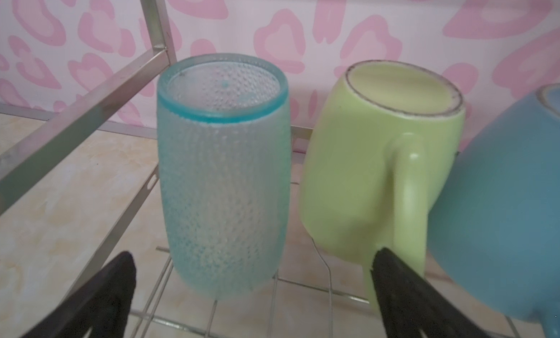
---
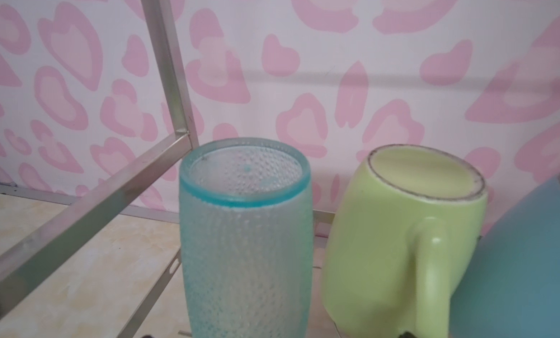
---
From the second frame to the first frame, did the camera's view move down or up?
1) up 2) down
2) down
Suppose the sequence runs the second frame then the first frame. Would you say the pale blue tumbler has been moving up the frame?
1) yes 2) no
1) yes
